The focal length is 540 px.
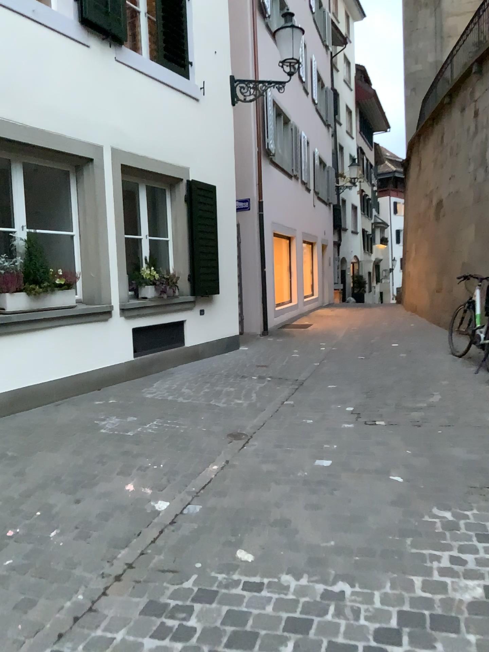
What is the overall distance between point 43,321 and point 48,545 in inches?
108

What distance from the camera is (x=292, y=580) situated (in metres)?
2.22

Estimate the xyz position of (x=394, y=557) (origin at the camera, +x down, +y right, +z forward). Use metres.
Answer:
(1.03, 0.65, 2.32)

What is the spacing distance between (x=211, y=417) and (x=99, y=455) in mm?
1191

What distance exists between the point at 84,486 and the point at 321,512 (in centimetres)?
143

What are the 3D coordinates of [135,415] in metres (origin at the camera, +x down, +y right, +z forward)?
(0.84, -0.94, 4.69)

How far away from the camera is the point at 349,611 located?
6.53 ft

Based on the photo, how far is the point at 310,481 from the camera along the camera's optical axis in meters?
3.23

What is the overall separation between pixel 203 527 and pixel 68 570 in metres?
0.67

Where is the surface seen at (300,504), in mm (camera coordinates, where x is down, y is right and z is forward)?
(1008, 310, 2930)

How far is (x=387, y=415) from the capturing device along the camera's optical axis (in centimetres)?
445

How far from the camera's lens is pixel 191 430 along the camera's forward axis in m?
4.32

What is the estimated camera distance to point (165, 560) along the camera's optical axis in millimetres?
2453

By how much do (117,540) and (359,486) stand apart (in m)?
1.36

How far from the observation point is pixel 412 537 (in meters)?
2.48

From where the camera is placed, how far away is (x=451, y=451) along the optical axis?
11.6ft

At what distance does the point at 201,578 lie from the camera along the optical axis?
2.30 metres
